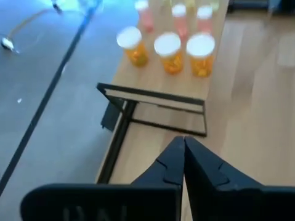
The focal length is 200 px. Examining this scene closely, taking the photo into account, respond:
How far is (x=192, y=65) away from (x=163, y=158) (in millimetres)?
308

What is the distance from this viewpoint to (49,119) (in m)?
1.658

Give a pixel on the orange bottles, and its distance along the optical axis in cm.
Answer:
[170, 51], 34.0 cm

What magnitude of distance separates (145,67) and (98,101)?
1.246 m

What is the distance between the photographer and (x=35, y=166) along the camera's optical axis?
1.498 metres

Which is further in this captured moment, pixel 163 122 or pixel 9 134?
pixel 9 134

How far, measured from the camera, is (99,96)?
5.328ft

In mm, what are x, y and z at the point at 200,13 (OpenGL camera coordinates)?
(99, 184, -368)

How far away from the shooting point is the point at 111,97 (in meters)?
0.417

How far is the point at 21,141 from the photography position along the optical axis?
163.0 centimetres

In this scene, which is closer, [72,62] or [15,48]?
[72,62]

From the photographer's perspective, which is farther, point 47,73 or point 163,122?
point 47,73

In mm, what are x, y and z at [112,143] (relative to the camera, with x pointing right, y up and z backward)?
(-86, -83, -507)

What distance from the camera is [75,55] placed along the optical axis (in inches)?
75.67

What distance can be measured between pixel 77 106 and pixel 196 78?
56.00 inches

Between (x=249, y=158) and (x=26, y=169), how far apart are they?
5.173ft

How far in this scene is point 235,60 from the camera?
530 mm

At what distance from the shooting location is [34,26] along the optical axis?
2296 mm
